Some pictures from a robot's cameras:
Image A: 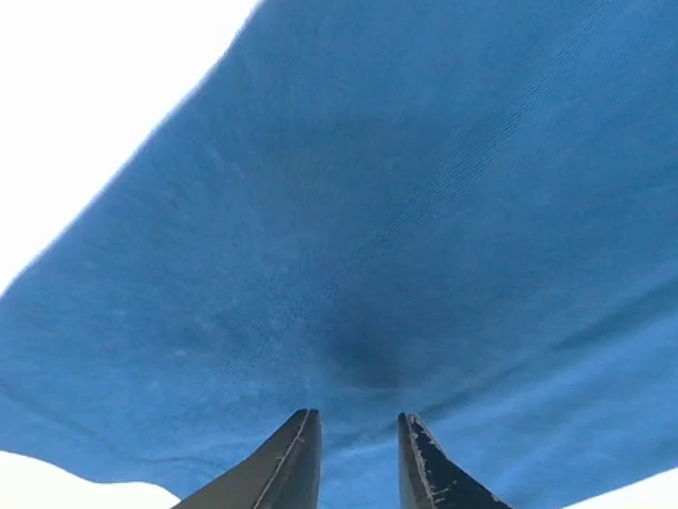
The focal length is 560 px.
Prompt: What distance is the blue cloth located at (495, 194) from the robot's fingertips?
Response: 6.7 cm

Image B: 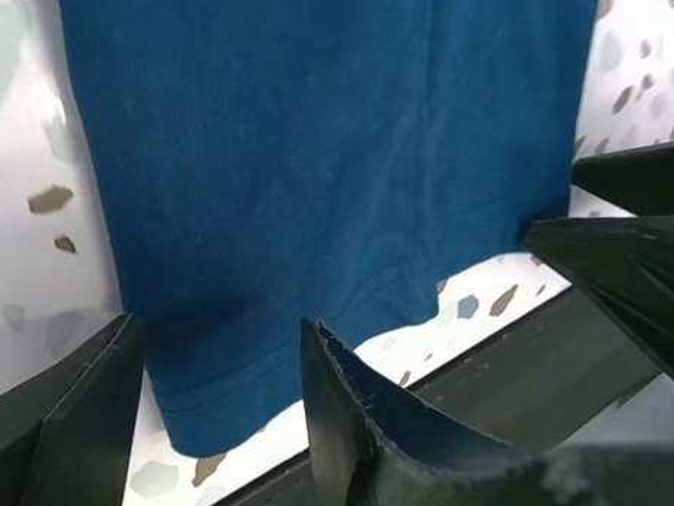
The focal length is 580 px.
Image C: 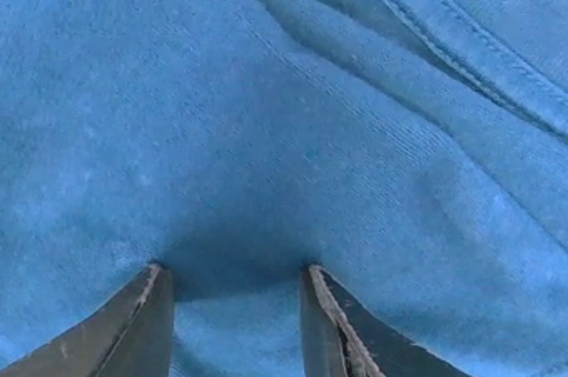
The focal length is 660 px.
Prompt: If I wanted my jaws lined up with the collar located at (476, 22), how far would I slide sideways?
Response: right by 4.6 cm

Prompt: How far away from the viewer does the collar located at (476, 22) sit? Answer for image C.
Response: 12.2 cm

